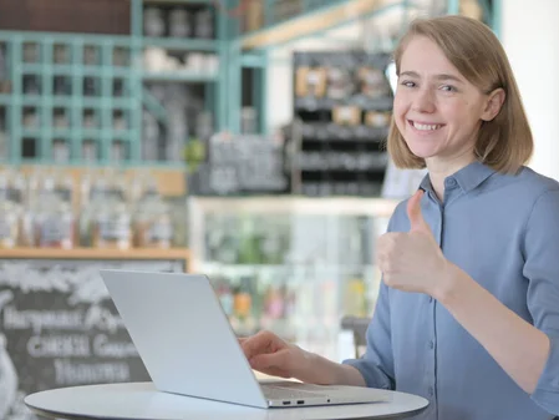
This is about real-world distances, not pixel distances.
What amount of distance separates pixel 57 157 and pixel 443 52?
10.1 meters

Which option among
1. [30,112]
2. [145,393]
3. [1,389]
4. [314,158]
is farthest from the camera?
[30,112]

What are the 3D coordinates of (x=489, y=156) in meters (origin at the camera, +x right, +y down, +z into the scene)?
(0.33, -0.08, 1.89)

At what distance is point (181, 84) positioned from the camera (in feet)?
40.0

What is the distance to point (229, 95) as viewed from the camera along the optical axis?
1203cm

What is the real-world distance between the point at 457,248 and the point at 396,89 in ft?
0.86

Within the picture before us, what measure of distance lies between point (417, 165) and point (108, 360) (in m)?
3.36

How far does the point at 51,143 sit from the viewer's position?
11659 millimetres

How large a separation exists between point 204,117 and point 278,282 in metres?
6.38

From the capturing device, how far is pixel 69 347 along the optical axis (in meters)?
5.21

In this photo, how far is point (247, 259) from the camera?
580cm

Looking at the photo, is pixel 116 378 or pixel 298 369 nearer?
pixel 298 369

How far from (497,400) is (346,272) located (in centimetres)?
406

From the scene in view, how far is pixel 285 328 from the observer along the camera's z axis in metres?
5.83

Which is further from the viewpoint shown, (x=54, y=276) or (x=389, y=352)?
(x=54, y=276)

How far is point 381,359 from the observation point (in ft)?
6.79

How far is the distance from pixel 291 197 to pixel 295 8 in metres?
4.38

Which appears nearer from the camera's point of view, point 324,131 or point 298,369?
point 298,369

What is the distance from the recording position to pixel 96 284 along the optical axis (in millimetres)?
5217

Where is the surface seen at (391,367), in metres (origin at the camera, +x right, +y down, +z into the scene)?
(0.19, 0.27, 2.07)

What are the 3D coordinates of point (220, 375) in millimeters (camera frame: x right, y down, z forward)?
(-77, 217, 1598)

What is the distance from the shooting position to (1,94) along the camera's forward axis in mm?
11539

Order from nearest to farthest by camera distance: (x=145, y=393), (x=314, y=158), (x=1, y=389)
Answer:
(x=145, y=393)
(x=1, y=389)
(x=314, y=158)
